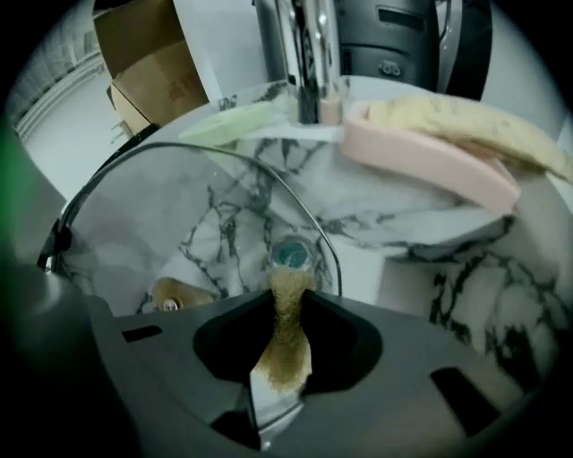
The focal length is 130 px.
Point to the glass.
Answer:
[180, 214]

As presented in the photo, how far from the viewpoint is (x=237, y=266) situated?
17.6cm

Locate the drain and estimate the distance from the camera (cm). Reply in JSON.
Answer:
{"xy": [294, 255], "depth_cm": 17.3}

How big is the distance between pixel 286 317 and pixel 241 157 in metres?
0.156

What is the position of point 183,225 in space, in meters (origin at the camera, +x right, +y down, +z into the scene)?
(-0.190, -0.002, 0.214)

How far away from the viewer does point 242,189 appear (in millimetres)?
186

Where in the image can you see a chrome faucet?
(309, 54)

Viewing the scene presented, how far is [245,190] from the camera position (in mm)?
183

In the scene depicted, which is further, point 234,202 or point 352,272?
point 234,202

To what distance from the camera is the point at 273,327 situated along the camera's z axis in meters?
0.092

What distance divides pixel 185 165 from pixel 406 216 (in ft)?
0.958

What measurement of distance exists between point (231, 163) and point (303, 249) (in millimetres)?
141

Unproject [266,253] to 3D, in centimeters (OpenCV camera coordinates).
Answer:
(-2.9, 3.6, 18.1)

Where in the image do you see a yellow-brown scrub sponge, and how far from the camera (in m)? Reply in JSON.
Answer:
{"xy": [286, 332], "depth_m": 0.094}

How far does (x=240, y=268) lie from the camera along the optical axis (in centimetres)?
17.3

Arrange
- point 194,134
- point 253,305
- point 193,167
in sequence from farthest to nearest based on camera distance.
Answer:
point 193,167
point 194,134
point 253,305

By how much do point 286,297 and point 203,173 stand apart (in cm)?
22.9

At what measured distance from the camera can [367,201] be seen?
102 mm

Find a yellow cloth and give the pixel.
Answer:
(448, 118)

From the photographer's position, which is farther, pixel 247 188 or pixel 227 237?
pixel 227 237

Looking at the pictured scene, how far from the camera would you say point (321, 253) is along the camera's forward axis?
0.553ft

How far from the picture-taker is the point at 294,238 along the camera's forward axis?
0.188 metres
